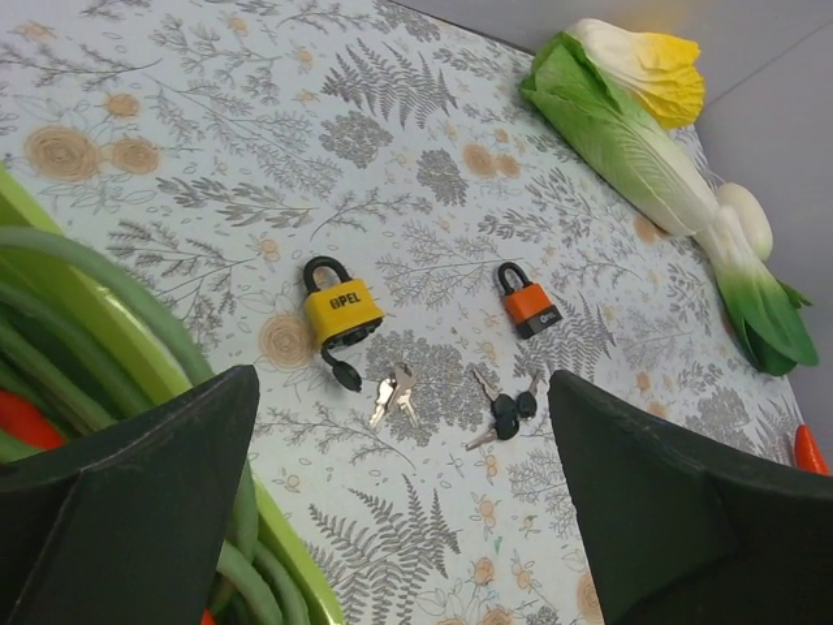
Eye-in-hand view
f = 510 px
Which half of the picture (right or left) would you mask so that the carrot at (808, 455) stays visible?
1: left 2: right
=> 1: left
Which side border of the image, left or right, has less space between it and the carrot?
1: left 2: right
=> 2: right
